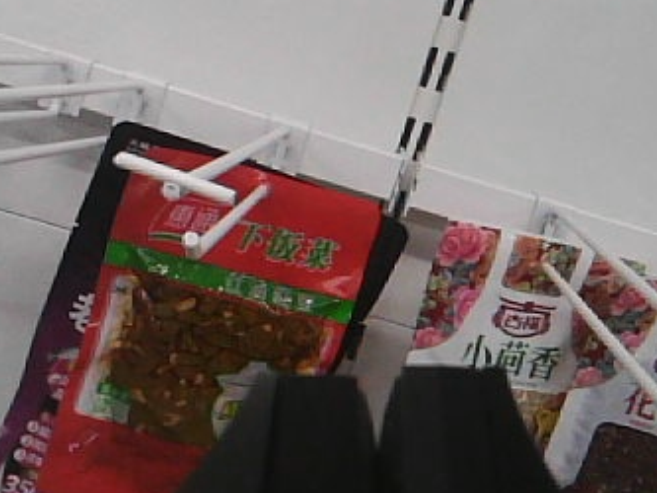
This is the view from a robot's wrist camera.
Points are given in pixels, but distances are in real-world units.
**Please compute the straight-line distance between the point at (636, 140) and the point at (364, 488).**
581mm

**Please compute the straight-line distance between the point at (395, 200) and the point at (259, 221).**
106mm

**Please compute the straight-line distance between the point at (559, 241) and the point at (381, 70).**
159mm

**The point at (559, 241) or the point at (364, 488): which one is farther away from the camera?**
The point at (559, 241)

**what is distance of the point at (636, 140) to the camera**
635mm

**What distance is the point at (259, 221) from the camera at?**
561mm

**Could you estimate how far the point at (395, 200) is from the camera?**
626mm

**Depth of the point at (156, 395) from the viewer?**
569mm

